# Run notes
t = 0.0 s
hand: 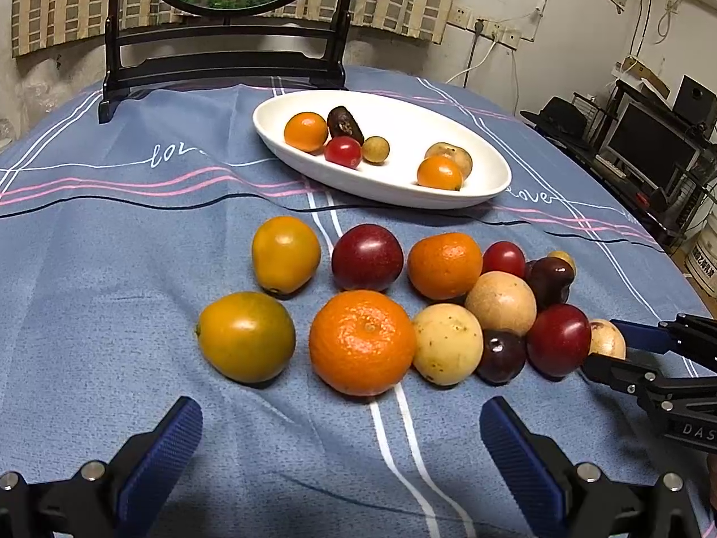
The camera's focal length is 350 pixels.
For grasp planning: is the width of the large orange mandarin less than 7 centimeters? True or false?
true
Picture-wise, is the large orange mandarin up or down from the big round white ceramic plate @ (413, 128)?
down
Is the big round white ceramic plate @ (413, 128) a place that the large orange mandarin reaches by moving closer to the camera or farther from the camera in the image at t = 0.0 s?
farther
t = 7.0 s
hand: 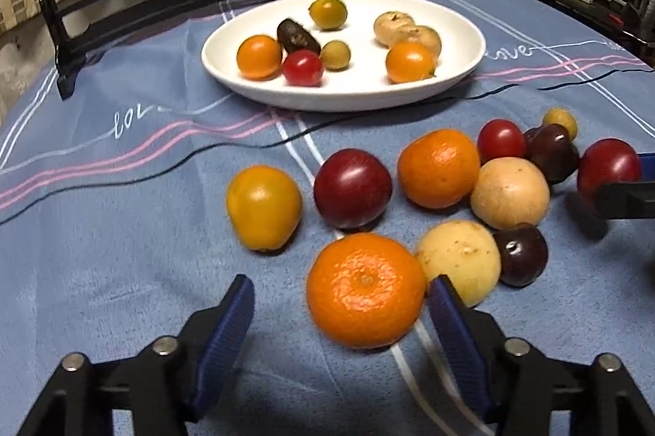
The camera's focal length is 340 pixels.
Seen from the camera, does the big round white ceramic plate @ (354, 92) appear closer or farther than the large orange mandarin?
farther
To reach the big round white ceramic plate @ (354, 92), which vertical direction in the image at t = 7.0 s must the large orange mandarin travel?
up
